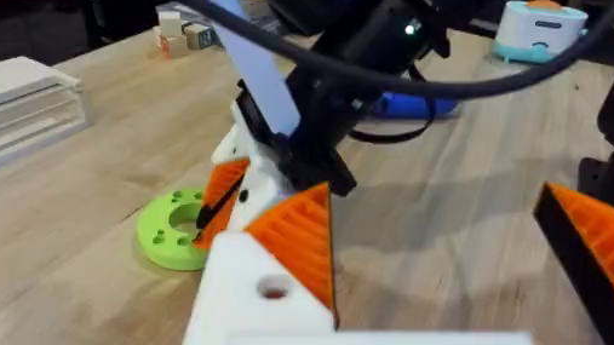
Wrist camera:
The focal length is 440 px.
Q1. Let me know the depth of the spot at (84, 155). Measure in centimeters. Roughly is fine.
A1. 48 centimetres.

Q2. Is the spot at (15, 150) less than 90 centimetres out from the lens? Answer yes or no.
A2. Yes.

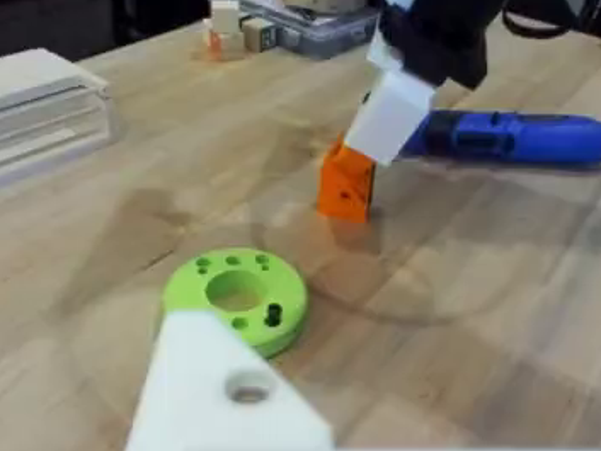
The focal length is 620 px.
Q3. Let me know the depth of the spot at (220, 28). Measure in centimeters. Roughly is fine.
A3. 70 centimetres.

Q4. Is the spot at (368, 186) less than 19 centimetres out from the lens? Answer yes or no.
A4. No.

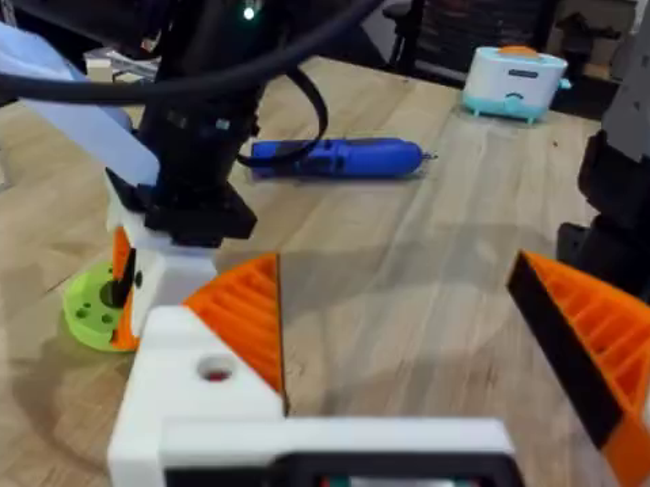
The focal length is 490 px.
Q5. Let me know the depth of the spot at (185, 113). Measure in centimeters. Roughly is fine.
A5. 25 centimetres.

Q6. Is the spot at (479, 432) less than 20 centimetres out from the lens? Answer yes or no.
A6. Yes.

